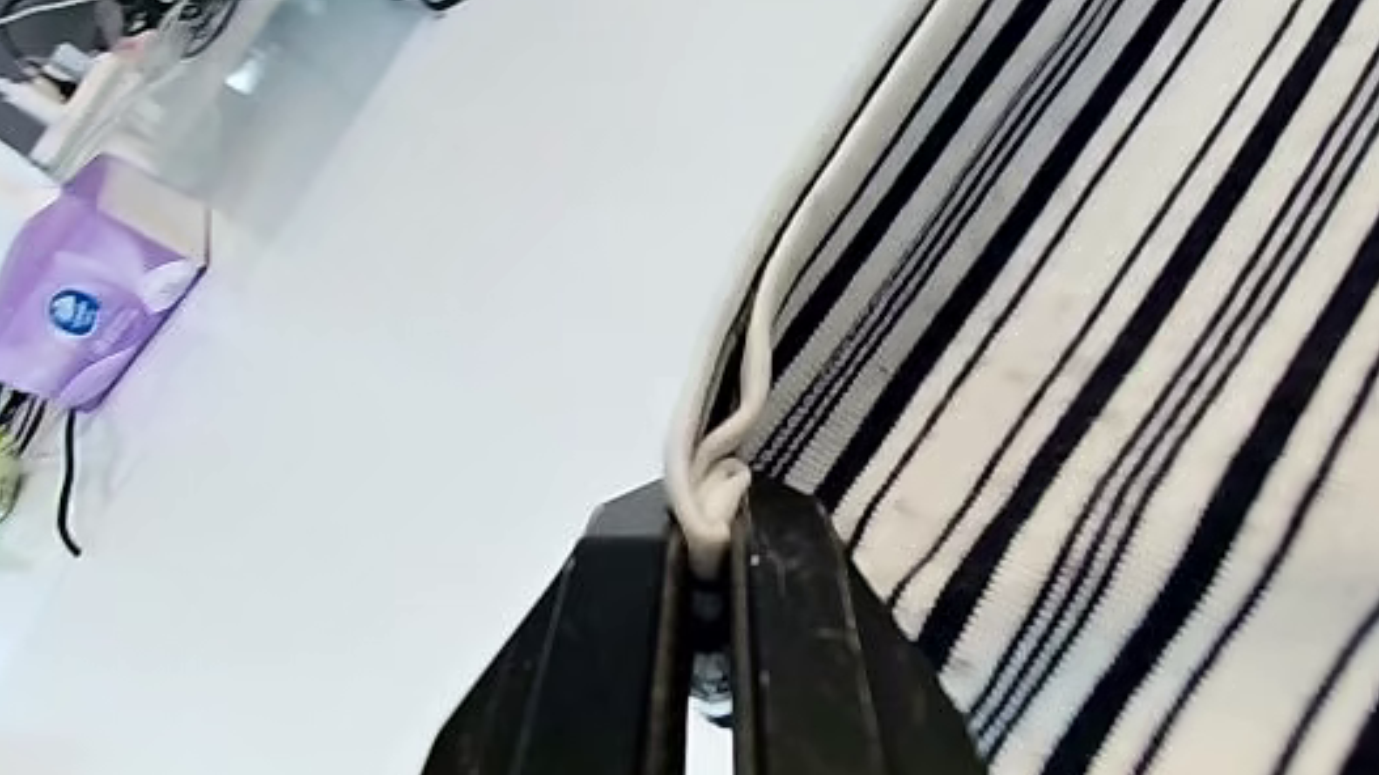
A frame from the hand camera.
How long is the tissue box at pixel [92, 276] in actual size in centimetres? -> 14.7 cm
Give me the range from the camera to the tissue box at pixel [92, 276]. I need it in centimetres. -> 45.3 cm
